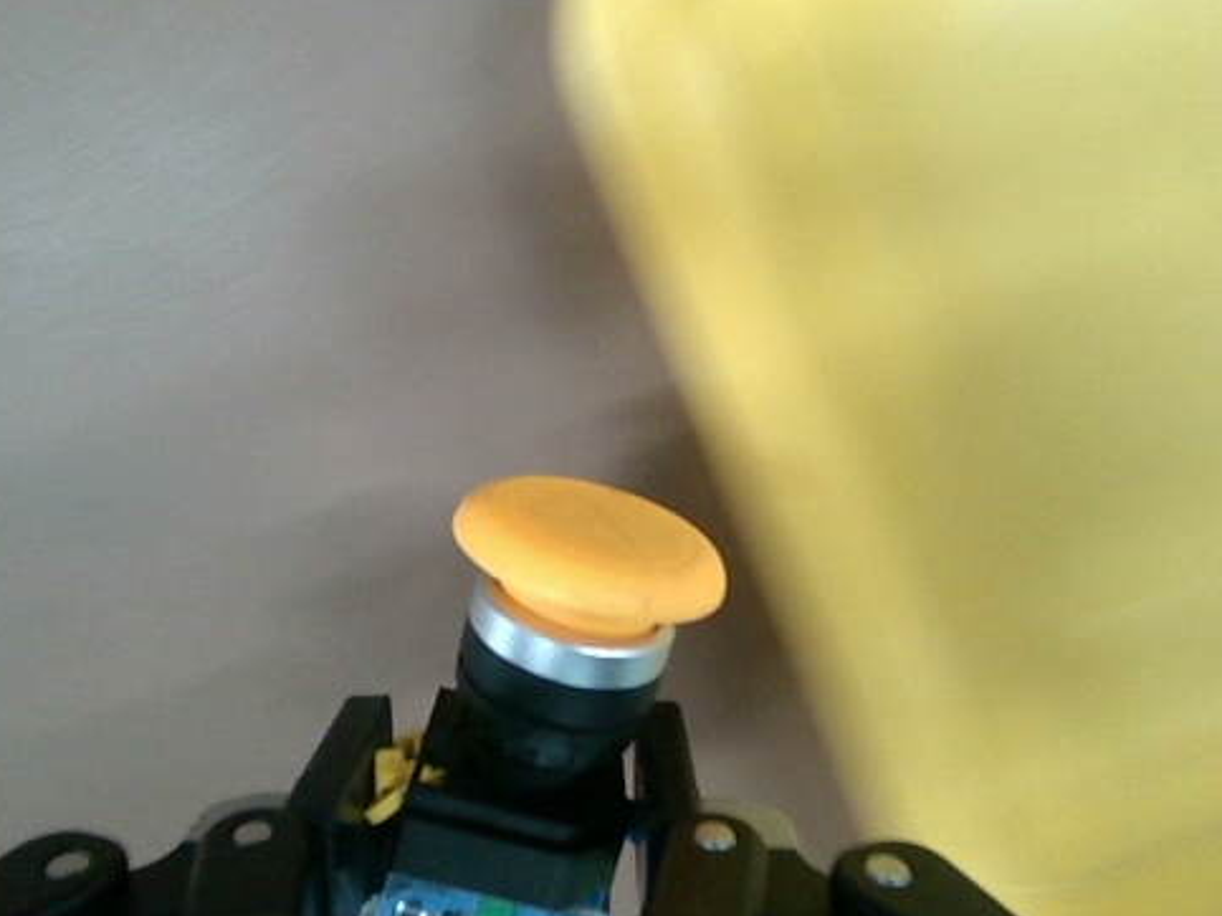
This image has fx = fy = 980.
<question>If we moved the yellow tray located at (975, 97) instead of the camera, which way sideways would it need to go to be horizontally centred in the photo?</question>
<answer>left</answer>
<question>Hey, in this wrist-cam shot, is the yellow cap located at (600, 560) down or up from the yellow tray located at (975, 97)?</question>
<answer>down</answer>
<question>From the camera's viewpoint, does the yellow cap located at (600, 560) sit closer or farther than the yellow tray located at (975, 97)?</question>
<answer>closer</answer>
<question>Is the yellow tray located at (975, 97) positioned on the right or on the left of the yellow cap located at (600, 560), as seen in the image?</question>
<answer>right</answer>
